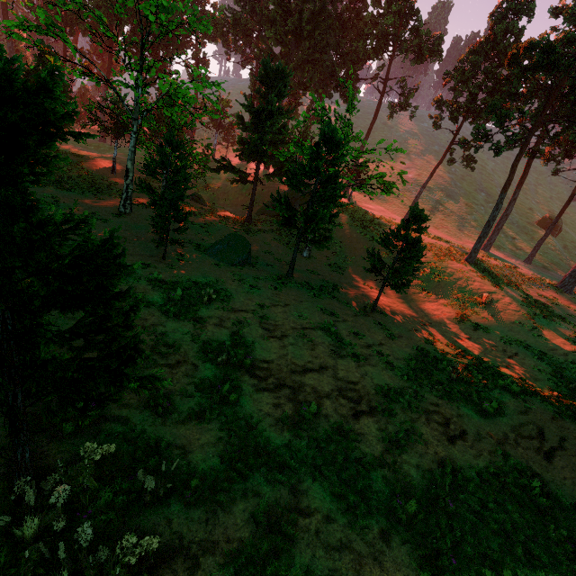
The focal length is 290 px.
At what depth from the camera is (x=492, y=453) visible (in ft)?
28.3

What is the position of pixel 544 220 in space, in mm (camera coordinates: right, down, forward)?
(45139, -11937, 50594)

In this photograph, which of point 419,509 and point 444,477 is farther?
point 444,477

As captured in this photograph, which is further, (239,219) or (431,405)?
(239,219)

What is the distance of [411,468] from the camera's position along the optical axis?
7.20m

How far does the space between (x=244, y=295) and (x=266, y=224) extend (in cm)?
1659

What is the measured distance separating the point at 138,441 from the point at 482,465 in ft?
29.4

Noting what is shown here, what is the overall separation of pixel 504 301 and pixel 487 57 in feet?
95.6

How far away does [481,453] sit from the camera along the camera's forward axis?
8.49m

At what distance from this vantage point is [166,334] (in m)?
9.58

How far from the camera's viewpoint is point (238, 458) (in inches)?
241

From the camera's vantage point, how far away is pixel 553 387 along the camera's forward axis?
12.0m

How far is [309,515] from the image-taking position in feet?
18.0

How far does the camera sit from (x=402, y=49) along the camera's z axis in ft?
104

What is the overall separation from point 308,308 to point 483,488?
9288 millimetres

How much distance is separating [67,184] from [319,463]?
2592cm

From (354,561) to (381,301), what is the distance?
1563 cm

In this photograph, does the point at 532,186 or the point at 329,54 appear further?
the point at 532,186

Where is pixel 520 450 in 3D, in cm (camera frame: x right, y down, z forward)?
(723, 505, 895)

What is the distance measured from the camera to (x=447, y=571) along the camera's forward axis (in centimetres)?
525

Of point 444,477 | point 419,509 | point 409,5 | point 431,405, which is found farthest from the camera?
point 409,5

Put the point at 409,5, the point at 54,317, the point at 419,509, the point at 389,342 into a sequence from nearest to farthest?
the point at 419,509 → the point at 54,317 → the point at 389,342 → the point at 409,5

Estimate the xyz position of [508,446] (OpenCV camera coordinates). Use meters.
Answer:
(6.94, 4.99, 9.05)
